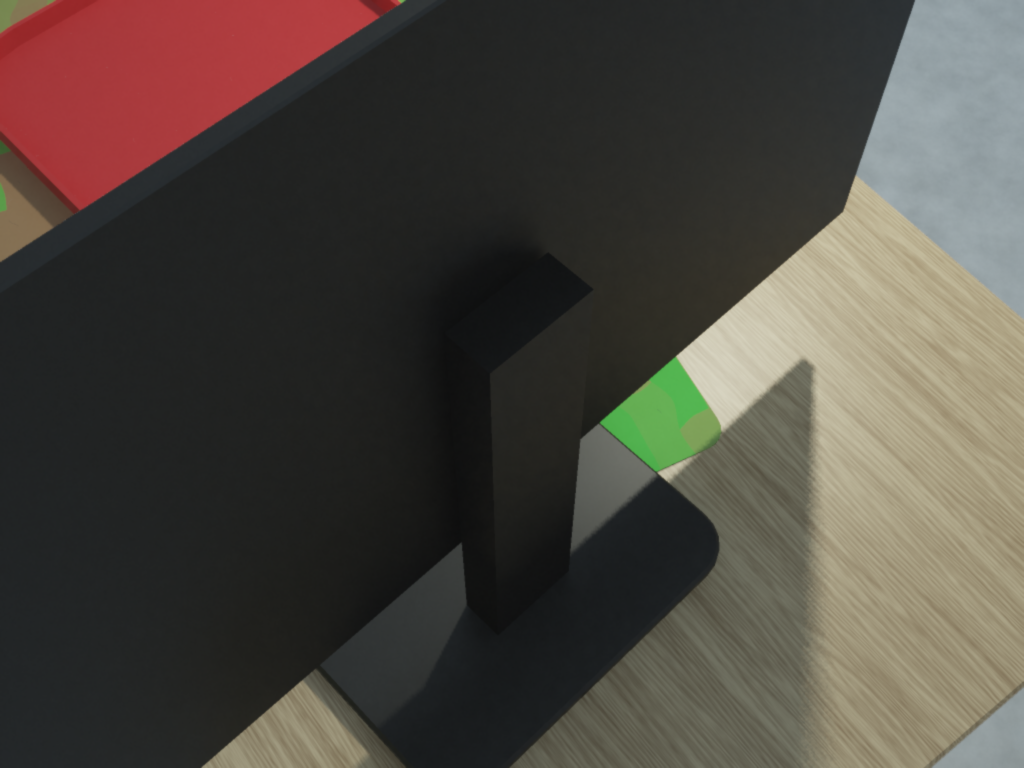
The surface at (446, 760) sits 67.2 cm from the camera.
Of the surface at (591, 260) and the surface at (1015, 716), the shallower in depth is the surface at (591, 260).
Measured in 3D, the distance from the surface at (446, 760) to the surface at (591, 260) is 28.6 cm.
The 3D distance between the surface at (195, 79) and the surface at (903, 133) comes to 129.4 cm.
In camera coordinates, the surface at (903, 133) has a depth of 193.1 cm.
In the comparison between the surface at (195, 79) and the surface at (493, 240), the closer to the camera is the surface at (493, 240).
In this image, the depth of the surface at (259, 711) is roughly 60.0 cm.
